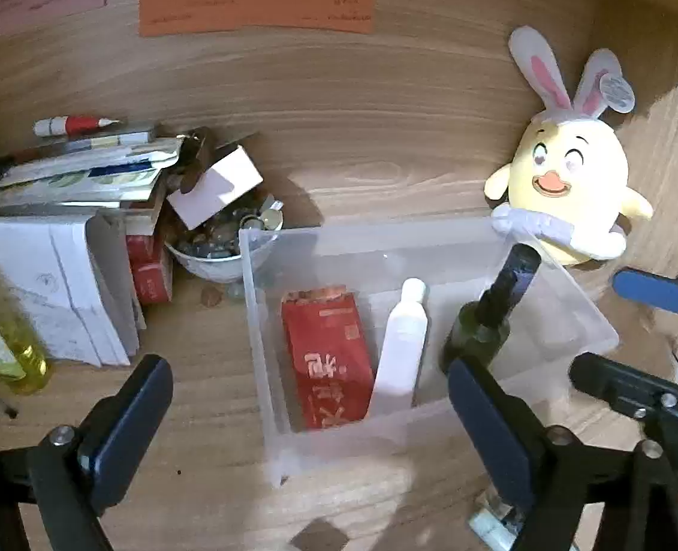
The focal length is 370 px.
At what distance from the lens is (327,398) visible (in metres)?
0.24

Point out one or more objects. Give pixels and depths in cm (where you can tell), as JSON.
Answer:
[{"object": "clear plastic bin", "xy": [581, 318]}, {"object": "red packet", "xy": [326, 351], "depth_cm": 26.1}, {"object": "dark green spray bottle", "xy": [488, 318], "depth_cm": 23.6}, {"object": "white tube", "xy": [404, 342], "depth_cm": 28.1}]

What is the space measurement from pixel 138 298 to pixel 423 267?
0.25 metres

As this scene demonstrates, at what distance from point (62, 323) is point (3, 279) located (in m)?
0.06

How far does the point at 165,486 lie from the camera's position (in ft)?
0.61

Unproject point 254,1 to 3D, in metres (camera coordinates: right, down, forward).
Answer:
(-0.067, -0.229, 0.241)

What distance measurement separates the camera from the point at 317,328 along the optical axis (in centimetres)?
26.7

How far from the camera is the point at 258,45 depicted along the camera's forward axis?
27.0cm

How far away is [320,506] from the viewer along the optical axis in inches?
7.69

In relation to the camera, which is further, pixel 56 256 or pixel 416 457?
pixel 416 457

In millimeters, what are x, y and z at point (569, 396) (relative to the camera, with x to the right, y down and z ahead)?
(203, 107, 266)

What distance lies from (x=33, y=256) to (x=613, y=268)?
60.2 cm

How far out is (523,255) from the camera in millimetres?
250

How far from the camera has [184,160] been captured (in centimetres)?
24.9

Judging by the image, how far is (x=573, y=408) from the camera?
257 millimetres

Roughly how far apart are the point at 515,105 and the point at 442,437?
385 mm

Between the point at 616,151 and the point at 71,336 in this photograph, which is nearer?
the point at 71,336
